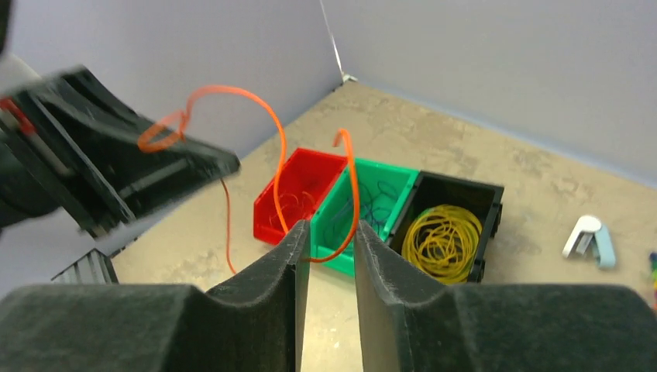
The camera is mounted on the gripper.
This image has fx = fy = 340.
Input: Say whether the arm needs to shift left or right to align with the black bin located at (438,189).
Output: right
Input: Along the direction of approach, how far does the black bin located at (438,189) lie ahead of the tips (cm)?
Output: 23.9
